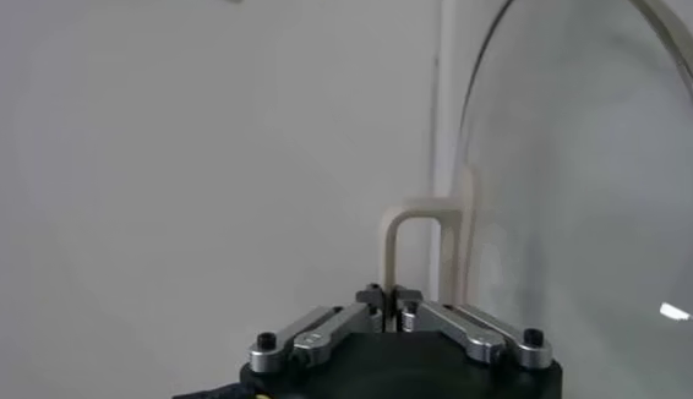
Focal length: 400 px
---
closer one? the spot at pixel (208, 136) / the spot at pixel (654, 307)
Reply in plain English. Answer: I'd say the spot at pixel (654, 307).
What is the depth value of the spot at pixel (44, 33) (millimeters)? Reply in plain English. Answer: That's 557mm.
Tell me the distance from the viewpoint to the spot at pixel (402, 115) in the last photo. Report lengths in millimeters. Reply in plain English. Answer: I'd estimate 565mm.
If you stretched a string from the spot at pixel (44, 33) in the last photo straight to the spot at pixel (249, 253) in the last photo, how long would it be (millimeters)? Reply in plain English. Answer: They're about 406mm apart.
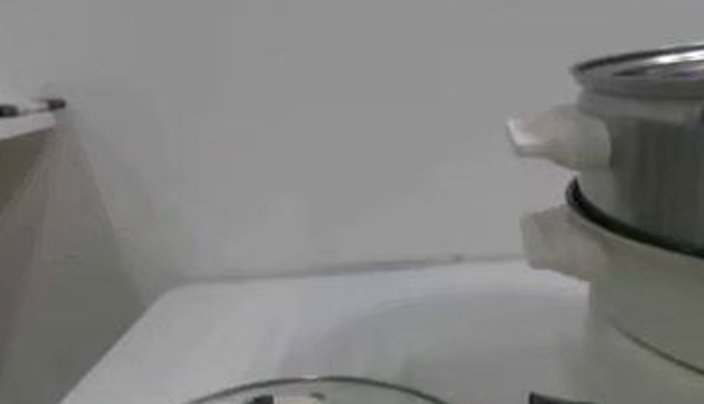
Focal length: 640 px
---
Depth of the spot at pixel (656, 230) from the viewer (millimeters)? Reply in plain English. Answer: Roughly 280mm.
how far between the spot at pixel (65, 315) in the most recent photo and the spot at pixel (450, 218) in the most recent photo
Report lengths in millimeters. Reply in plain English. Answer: They're about 471mm apart.
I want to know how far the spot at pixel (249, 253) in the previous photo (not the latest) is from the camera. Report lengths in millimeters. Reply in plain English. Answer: That's 628mm.
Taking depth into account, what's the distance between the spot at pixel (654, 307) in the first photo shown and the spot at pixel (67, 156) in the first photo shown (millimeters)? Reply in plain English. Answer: They're about 698mm apart.
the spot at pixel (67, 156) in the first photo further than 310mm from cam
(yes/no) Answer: yes
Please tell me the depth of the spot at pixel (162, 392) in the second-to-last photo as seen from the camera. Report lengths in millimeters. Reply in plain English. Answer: About 702mm from the camera.
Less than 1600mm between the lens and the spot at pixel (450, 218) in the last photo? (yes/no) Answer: yes
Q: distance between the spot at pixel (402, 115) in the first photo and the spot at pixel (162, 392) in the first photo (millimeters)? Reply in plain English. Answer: My estimate is 613mm.
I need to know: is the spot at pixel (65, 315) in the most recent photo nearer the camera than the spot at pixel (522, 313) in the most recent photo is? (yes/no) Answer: no
